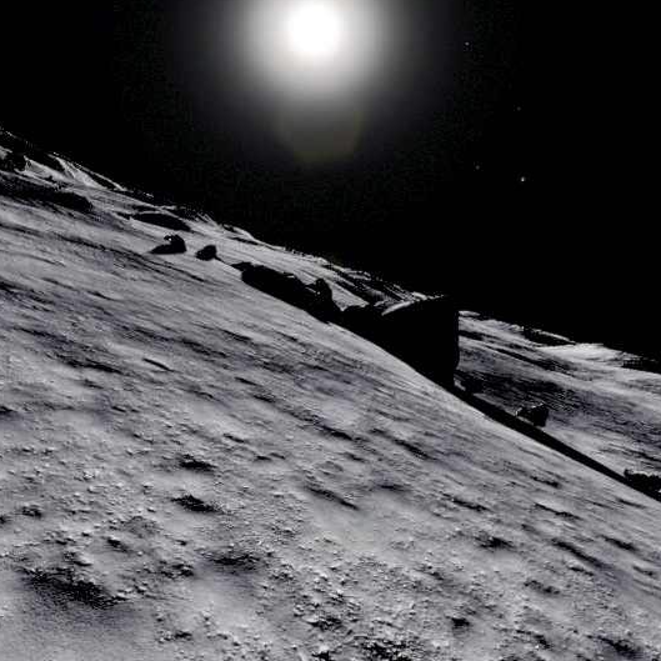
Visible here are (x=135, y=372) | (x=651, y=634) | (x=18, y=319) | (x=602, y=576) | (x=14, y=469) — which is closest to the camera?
(x=14, y=469)

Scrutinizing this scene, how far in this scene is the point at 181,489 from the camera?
6.05 metres

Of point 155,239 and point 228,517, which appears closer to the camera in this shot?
point 228,517

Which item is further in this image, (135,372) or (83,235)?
(83,235)

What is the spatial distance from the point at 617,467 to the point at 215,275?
90.8 feet

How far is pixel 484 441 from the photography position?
44.7 feet

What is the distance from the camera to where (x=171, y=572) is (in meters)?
4.58

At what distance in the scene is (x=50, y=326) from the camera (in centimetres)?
1055

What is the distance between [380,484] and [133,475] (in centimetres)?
471

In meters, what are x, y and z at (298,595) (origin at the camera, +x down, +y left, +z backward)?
(3.23, 0.39, -4.86)

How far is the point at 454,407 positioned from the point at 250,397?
10.5 metres

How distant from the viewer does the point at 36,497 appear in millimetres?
4970

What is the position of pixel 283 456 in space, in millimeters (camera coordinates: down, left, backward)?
(2555, 949, -8047)

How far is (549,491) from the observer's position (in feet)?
36.2

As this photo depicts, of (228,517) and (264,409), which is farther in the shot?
(264,409)

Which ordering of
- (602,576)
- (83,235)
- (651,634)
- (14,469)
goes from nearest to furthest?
1. (14,469)
2. (651,634)
3. (602,576)
4. (83,235)

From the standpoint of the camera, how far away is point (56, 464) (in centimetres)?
566

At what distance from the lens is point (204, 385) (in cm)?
1023

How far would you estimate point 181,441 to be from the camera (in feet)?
24.0

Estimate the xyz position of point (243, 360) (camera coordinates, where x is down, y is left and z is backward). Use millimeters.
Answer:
(1021, 2895, -13303)

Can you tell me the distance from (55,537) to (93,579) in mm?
742

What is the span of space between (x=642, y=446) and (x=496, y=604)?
58.9m

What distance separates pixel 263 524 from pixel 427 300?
30.7 m
